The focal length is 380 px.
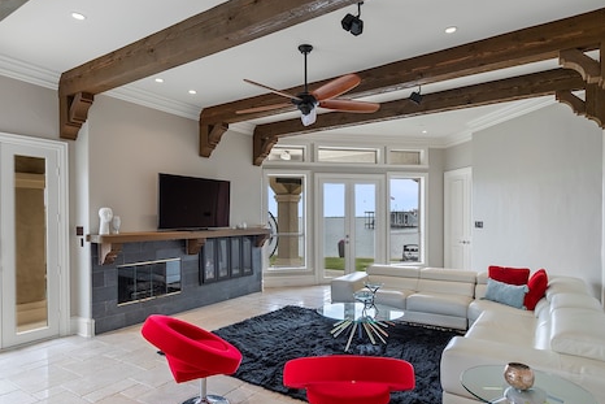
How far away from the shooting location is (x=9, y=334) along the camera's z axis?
13.1ft

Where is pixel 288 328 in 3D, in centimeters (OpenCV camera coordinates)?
(-16, 156, 464)

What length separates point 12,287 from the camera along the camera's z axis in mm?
4038

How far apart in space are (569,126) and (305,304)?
444cm

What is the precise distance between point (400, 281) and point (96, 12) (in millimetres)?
4427

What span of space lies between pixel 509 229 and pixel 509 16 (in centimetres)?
370

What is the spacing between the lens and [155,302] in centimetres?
514

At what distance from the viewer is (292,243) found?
777cm

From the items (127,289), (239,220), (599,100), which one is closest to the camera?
(599,100)

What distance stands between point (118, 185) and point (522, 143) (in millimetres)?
5704

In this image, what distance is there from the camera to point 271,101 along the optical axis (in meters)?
4.96

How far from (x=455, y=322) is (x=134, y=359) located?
3.48 metres

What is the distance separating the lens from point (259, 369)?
3.39 metres

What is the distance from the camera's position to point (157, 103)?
5307 millimetres

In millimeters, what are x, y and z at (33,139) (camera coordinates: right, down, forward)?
(-2895, -661, 4227)

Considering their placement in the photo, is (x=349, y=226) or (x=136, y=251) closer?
(x=136, y=251)

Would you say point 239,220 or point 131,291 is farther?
point 239,220

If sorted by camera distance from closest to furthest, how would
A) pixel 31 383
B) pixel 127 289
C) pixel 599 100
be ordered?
pixel 31 383 < pixel 599 100 < pixel 127 289

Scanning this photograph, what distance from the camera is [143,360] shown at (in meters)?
3.66

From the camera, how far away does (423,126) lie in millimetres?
7001

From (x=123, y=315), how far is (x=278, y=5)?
4046 millimetres

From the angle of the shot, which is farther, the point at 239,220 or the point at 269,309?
the point at 239,220

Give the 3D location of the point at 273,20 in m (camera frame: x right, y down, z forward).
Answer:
(-0.20, -1.23, 2.68)
